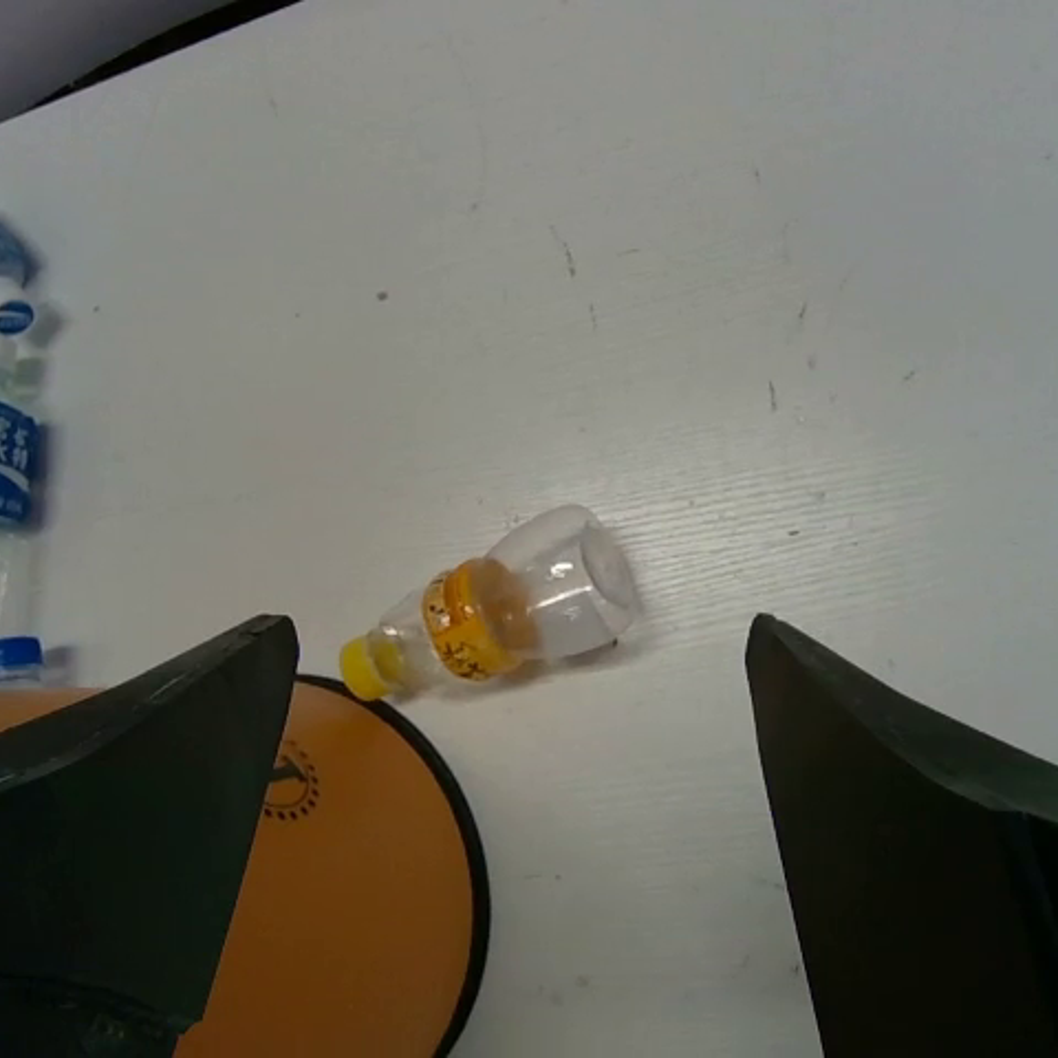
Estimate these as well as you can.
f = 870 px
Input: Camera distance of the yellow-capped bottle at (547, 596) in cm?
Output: 40.4
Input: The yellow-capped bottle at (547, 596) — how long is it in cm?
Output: 15.1
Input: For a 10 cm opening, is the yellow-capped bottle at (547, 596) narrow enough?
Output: Yep.
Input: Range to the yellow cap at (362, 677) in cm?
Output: 42.8
